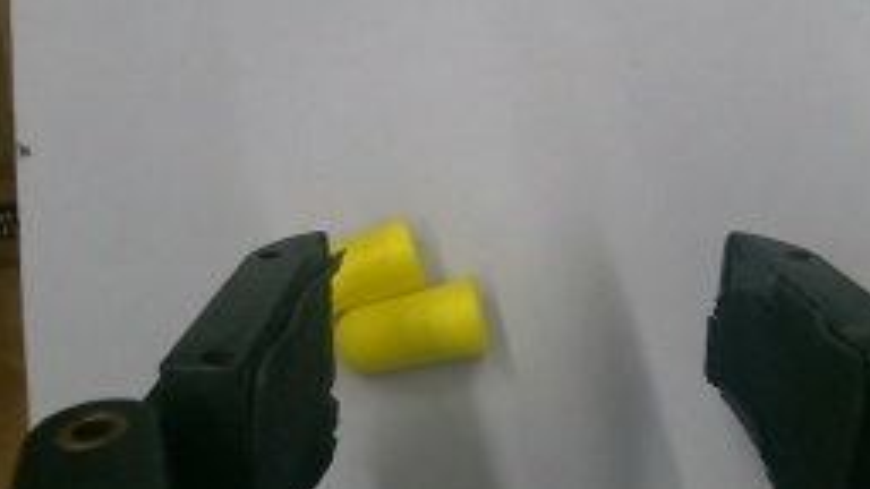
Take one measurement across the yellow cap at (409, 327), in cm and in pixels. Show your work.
Physical size ≈ 1.2 cm
Edges: (403, 295), (417, 365)
Apparent size = √((417 − 403)² + (365 − 295)²) = 71 px
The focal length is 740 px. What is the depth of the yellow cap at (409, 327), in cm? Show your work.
Distance from the camera = focal length × physical size / apparent size = 740 × 1.2 / 71 = 12.5 cm
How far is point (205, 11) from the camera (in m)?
0.144
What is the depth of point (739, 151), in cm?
13.3
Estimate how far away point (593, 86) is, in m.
0.137
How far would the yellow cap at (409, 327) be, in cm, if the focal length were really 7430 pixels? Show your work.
Distance from the camera = focal length × physical size / apparent size = 7430 × 1.2 / 71 = 125.6 cm
